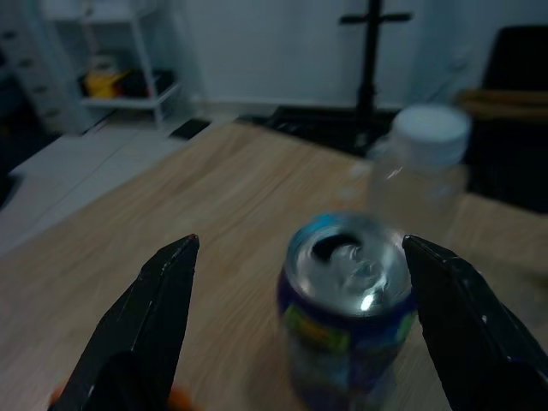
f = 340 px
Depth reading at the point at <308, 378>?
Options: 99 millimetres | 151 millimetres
151 millimetres
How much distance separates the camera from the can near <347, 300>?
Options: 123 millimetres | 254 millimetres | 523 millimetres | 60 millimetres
123 millimetres
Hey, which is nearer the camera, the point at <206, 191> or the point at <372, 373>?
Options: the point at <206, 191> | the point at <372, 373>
the point at <372, 373>
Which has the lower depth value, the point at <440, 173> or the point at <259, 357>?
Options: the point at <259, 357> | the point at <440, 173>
the point at <440, 173>
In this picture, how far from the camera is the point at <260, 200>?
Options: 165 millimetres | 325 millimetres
325 millimetres
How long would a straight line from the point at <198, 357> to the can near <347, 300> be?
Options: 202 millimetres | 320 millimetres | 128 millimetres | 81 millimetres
128 millimetres
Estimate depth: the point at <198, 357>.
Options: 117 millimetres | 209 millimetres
209 millimetres
